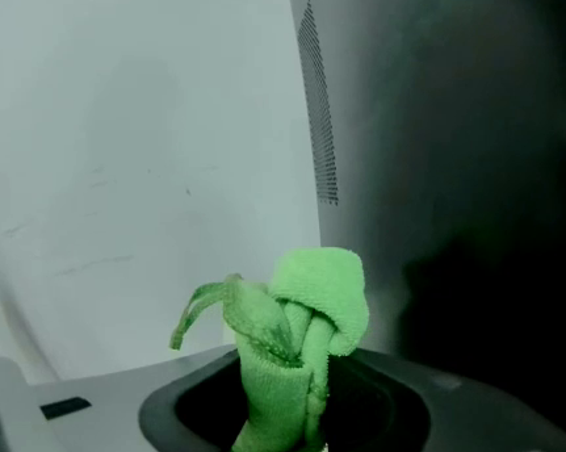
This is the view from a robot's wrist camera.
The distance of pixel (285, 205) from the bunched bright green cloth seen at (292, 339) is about 15.0 inches.
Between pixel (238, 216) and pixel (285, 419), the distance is 15.1 inches.
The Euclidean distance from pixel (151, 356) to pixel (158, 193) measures 16.7 inches.
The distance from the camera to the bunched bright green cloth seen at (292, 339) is 2.8 inches.
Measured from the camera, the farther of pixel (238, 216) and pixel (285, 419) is pixel (238, 216).
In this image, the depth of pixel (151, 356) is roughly 16.0 inches.
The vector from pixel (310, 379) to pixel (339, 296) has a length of 1.6 inches.
